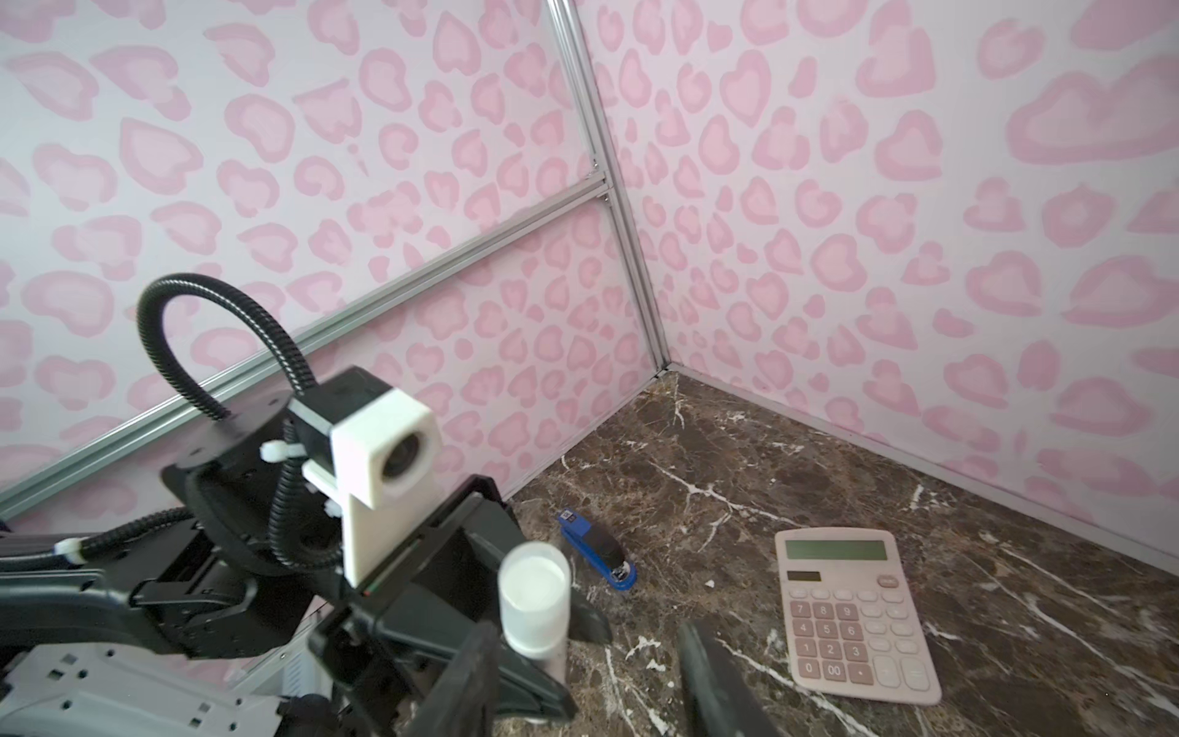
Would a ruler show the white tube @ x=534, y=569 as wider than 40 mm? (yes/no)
no

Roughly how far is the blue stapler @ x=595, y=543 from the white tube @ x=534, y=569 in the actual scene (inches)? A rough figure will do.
17 in

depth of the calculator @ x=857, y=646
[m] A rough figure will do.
0.40 m

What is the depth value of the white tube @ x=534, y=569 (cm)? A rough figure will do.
15 cm

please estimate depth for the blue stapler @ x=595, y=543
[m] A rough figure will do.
0.56 m

